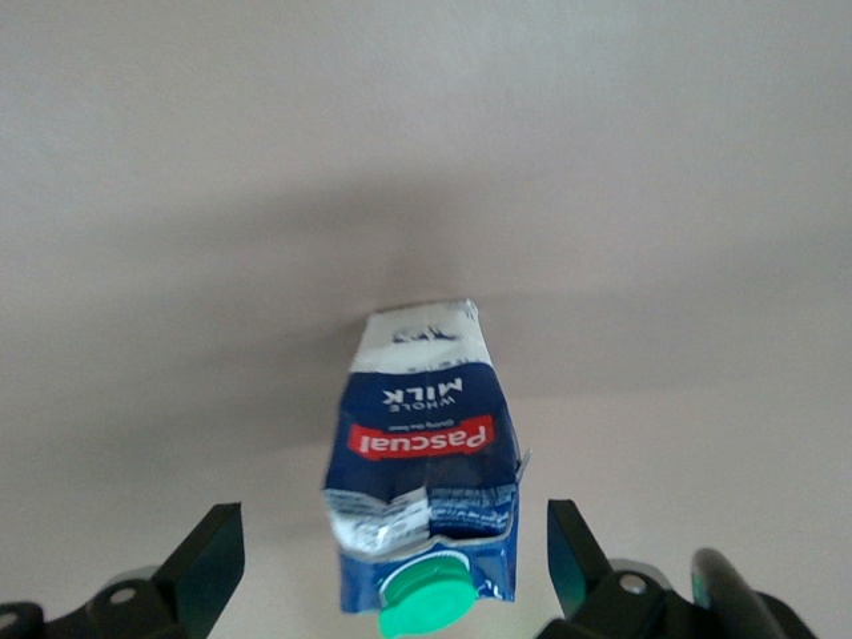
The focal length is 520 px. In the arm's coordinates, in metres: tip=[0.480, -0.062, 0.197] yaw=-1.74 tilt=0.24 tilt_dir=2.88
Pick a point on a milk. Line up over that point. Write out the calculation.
Milk: at (424, 454)
Spot straight below the gripper: (395, 509)
Gap right in the image ≈ 0.009 m
Gap up in the image ≈ 0.011 m
Image right, in the arm's axes = (cos(yaw), sin(yaw)) = (cos(-1.74), sin(-1.74)) = (-0.168, -0.986)
Image up, in the arm's axes = (-sin(yaw), cos(yaw)) = (0.986, -0.168)
Move = gap right · image right + gap up · image up = 0.009 · (-0.168, -0.986) + 0.011 · (0.986, -0.168) = (0.009, -0.011) m
Target = tip + move = (0.480, -0.062) + (0.009, -0.011) = (0.489, -0.073) m
Length of the move = √(0.009² + (-0.011)²) = 0.014 m
Lined up to begin with (within 0.02 m)? 0.014 < 0.02, so yes
